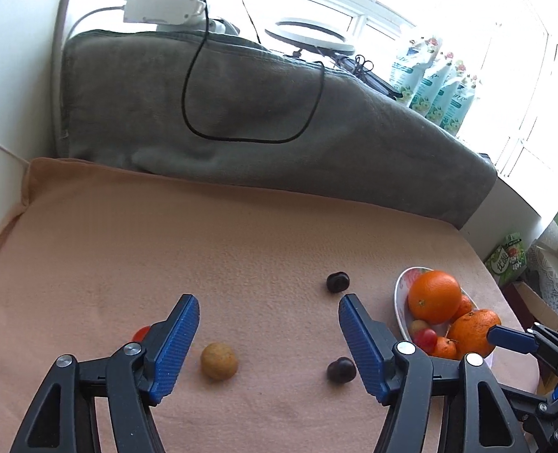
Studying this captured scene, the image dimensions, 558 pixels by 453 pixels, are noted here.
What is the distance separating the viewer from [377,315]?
0.26m

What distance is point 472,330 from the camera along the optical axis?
19.6cm

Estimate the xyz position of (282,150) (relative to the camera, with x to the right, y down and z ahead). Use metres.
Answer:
(0.004, -0.096, 0.311)

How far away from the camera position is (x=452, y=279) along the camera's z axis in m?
0.24

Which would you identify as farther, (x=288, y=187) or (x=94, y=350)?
(x=288, y=187)

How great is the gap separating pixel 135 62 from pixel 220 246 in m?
0.24

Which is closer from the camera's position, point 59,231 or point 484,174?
point 59,231

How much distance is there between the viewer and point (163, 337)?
0.08 meters

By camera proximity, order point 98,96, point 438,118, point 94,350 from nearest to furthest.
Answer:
point 94,350, point 98,96, point 438,118

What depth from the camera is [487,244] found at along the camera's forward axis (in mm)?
634

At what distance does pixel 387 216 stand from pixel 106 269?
16.73 inches

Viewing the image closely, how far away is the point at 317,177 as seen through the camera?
1.127 ft

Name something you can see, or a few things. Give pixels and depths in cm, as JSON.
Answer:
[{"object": "tan fruit", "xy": [219, 361], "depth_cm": 15.7}, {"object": "plum", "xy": [341, 370], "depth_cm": 17.7}, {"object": "plate", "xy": [402, 300], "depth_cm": 26.0}]

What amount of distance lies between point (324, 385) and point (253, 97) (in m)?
0.30

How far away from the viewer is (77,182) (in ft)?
0.81

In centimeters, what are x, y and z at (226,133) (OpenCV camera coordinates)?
(-6.4, -11.3, 29.1)

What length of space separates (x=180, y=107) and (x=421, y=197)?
1.435 feet

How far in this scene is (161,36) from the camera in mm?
215
